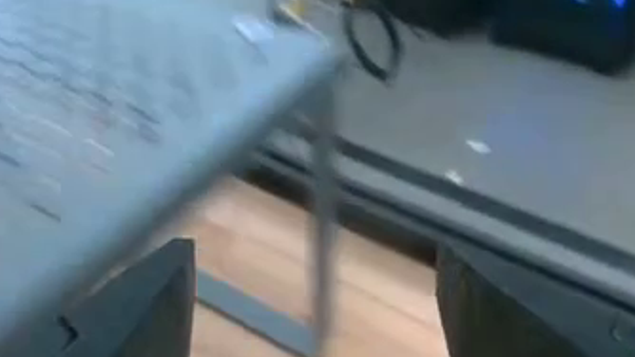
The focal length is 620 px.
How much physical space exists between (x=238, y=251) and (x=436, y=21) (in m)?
2.10

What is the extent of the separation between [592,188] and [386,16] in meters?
1.00

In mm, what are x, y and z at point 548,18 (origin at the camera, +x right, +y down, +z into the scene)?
(788, -553, 2159)

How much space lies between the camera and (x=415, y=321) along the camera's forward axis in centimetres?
30.0

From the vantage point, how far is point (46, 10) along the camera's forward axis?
0.20m

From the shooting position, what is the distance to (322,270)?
258mm

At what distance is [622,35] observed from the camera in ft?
6.72

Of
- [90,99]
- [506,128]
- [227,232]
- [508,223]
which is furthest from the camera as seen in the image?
[506,128]

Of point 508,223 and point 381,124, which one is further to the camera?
point 381,124

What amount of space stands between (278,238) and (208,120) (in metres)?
0.19

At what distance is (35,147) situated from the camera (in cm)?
14.3

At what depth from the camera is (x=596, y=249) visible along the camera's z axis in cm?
149.7

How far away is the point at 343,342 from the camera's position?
0.29 metres

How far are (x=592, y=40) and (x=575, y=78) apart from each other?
0.14 meters

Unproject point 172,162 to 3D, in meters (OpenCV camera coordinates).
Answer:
(-0.034, -0.004, 0.140)

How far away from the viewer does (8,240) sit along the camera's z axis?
0.12m

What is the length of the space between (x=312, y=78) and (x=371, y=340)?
0.16 m

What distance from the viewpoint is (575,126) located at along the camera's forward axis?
1896 millimetres

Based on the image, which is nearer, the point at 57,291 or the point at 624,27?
the point at 57,291

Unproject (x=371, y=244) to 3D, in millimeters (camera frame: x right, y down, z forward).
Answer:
(28, 35, 337)

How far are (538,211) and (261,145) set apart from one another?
5.095ft

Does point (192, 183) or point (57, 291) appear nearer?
point (57, 291)

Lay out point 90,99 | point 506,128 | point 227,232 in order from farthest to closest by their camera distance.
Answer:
point 506,128 → point 227,232 → point 90,99
